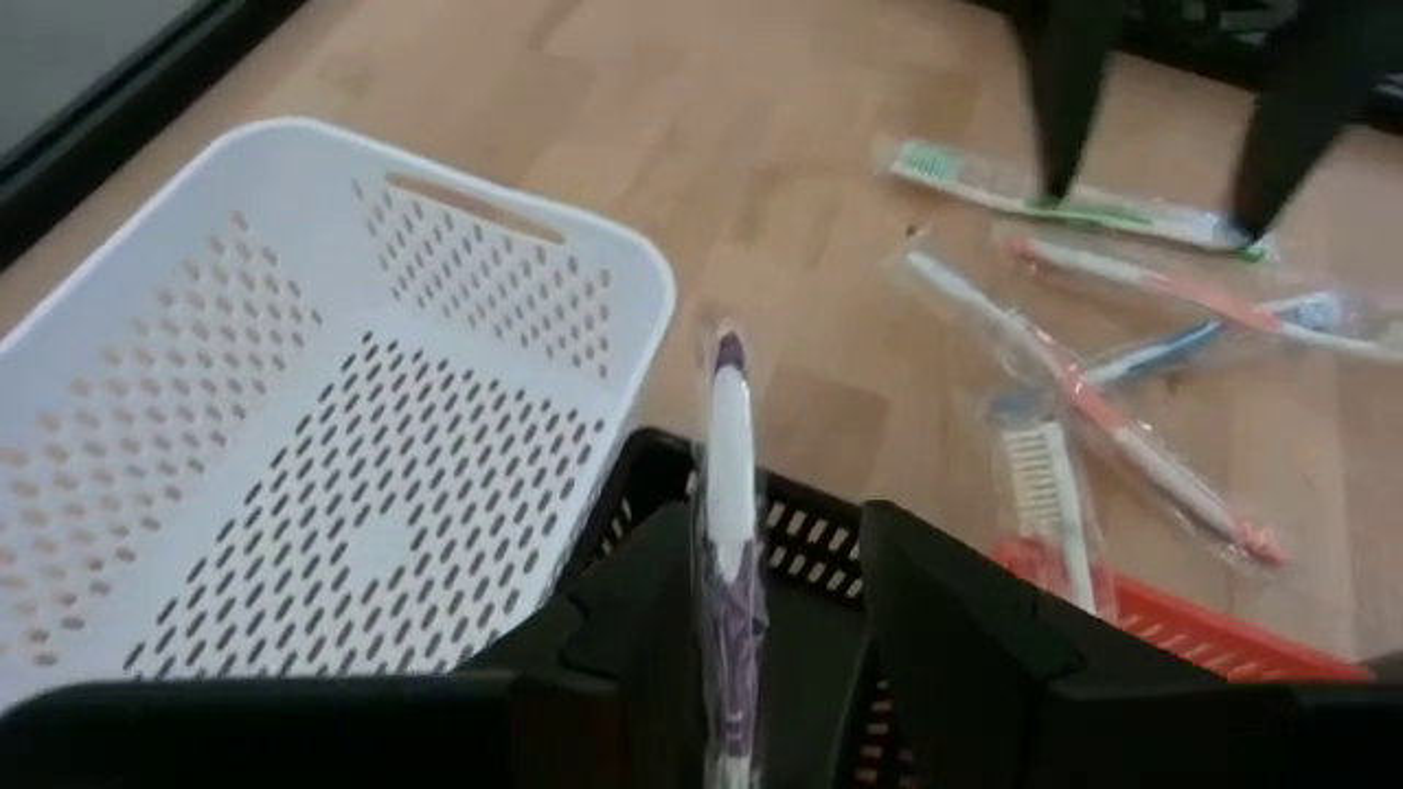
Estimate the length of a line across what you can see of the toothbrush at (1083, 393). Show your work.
Actual size: about 18.1 cm
Endpoints: (931, 258), (1279, 567)
Size in the image = sqrt((1279 - 931)^2 + (567 - 258)^2) = 465 px
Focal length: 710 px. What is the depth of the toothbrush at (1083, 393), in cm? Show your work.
Depth = focal length * actual size / size in the image = 710 * 18.1 / 465 = 27.6 cm
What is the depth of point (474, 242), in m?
0.229
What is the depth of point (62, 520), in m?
0.197
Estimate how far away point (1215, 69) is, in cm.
39.8
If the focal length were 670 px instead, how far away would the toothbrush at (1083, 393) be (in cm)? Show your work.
Depth = focal length * actual size / size in the image = 670 * 18.1 / 465 = 26.1 cm
